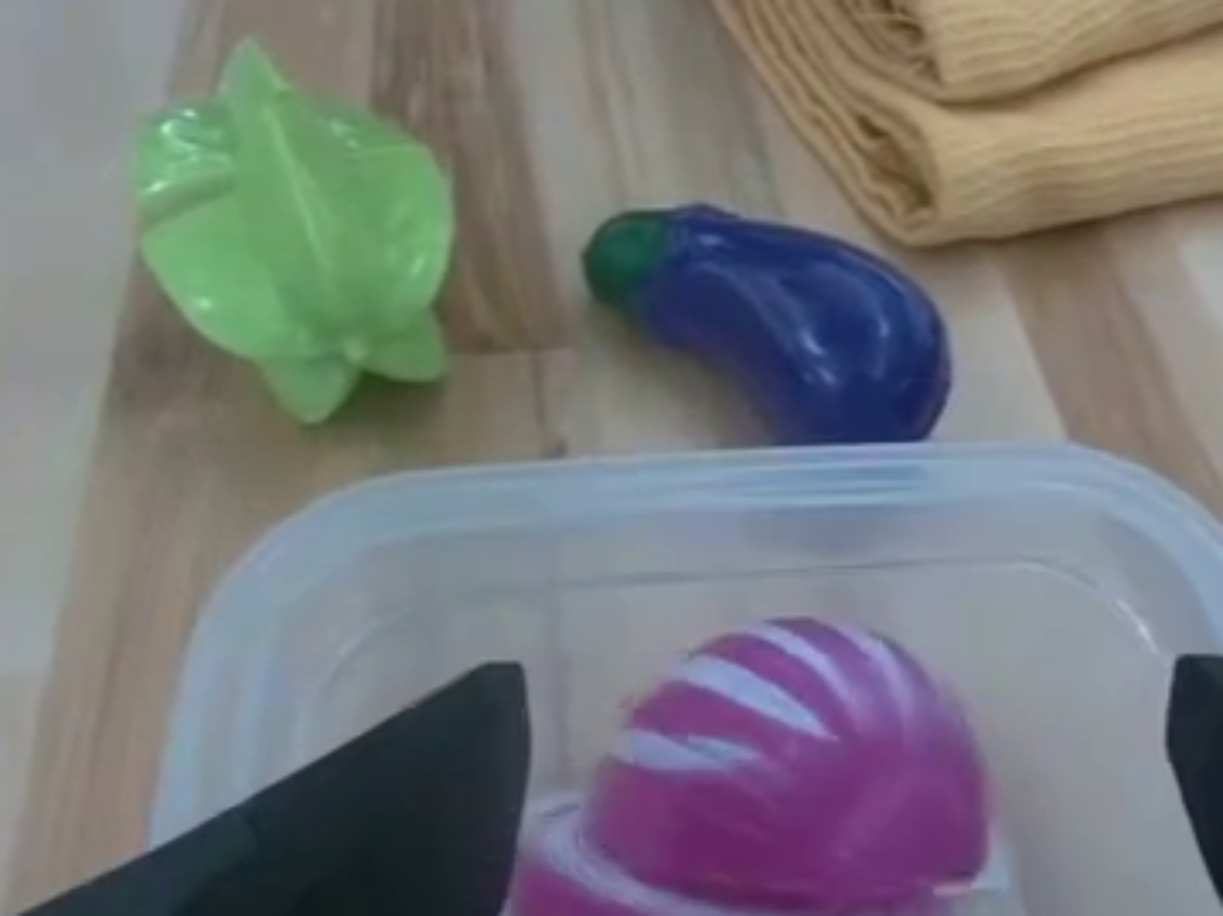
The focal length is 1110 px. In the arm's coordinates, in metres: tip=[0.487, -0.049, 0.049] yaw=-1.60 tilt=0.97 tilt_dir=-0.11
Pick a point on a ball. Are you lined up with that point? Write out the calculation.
Ball: at (761, 829)
Where the gripper would land if lowered straight down: (821, 770)
Error right in the image ≈ -0.007 m
Error up in the image ≈ -0.007 m
Image right, in the arm's axes = (cos(yaw), sin(yaw)) = (cos(-1.60), sin(-1.60)) = (-0.029, -1.000)
Image up, in the arm's axes = (-sin(yaw), cos(yaw)) = (1.000, -0.029)
Move = error right · image right + error up · image up = -0.007 · (-0.029, -1.000) + (-0.007) · (1.000, -0.029) = (-0.007, 0.007) m
Goal = tip + move = (0.487, -0.049) + (-0.007, 0.007) = (0.480, -0.042) m
Length of the move = √((-0.007)² + 0.007²) = 0.010 m
Lined up (within 0.02 m)? 0.010 < 0.02, so yes
